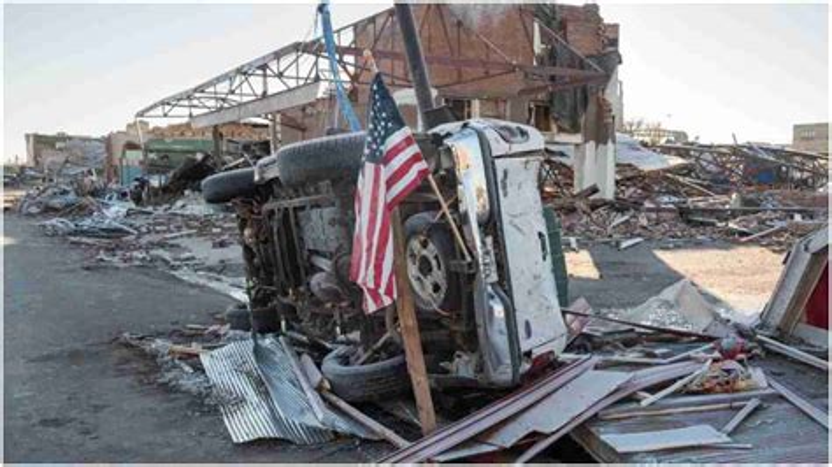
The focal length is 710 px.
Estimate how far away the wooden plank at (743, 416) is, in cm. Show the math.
Edges: (723, 433), (758, 399)
Real size ≈ 24.8 cm
Size in the image = √((758 - 723)² + (433 - 399)²) = 49 px
Distance = focal length × real size / size in the image = 710 × 24.8 / 49 = 359.3 cm
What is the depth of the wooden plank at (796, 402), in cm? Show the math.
Edges: (767, 378), (828, 423)
Real size ≈ 39.4 cm
Size in the image = √((828 - 767)² + (423 - 378)²) = 76 px
Distance = focal length × real size / size in the image = 710 × 39.4 / 76 = 368.1 cm
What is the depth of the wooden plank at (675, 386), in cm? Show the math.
Edges: (640, 406), (712, 363)
Real size ≈ 46.4 cm
Size in the image = √((712 - 640)² + (406 - 363)²) = 84 px
Distance = focal length × real size / size in the image = 710 × 46.4 / 84 = 392.2 cm
